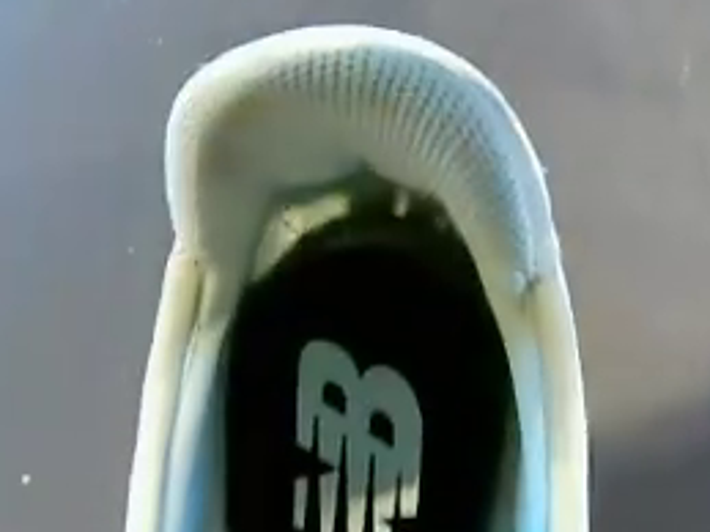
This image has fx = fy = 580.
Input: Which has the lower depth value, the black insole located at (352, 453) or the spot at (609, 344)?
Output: The black insole located at (352, 453).
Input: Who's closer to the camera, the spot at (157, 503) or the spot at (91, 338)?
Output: The spot at (157, 503).
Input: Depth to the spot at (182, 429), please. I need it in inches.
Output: 3.6 inches.
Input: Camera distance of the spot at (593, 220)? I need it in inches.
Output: 6.9 inches.
